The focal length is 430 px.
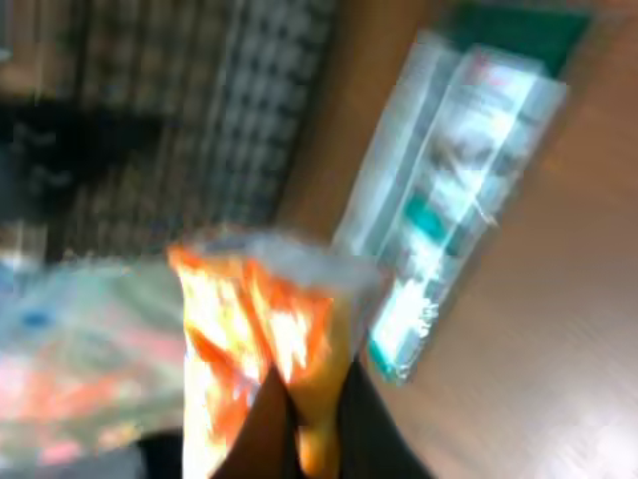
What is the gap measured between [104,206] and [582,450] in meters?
0.429

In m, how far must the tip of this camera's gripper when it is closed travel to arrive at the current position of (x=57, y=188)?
0.194

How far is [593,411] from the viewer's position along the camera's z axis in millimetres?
247

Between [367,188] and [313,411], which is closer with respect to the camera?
[313,411]

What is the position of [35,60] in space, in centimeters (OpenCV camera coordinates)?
(-22.2, -14.0, 32.7)

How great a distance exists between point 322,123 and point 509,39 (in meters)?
0.247

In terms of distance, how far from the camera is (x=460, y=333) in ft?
1.069

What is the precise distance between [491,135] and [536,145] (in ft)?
0.097

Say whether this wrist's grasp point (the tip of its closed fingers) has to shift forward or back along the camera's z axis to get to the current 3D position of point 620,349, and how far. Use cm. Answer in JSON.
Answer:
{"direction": "forward", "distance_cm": 14.4}

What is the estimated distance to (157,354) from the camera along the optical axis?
1.060 metres

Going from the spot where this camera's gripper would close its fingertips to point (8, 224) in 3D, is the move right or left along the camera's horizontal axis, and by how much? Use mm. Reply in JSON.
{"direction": "left", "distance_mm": 159}

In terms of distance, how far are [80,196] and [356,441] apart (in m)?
0.225

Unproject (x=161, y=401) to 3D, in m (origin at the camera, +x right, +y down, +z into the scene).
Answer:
(-0.418, 0.428, 1.128)

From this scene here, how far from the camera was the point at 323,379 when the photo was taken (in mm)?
77

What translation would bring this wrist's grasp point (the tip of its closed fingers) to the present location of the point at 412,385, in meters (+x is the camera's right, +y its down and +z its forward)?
(0.081, 0.087, 0.266)

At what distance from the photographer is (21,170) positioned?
0.690ft

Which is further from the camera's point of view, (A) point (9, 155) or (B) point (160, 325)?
(B) point (160, 325)

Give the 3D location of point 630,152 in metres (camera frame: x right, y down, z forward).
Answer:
(0.173, -0.048, 0.242)

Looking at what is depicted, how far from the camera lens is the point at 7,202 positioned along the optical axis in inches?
8.45

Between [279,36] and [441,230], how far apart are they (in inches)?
10.07

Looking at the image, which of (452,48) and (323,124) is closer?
(452,48)

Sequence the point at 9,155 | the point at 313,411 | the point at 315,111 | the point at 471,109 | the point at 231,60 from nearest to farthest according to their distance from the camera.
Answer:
the point at 313,411, the point at 9,155, the point at 471,109, the point at 231,60, the point at 315,111

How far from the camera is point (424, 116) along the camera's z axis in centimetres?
35.6

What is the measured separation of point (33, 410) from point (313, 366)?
1164 mm

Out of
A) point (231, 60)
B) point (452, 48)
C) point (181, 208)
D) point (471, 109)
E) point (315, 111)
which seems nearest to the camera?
point (471, 109)

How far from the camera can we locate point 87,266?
1.447 feet

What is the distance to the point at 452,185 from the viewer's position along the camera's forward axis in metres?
0.321
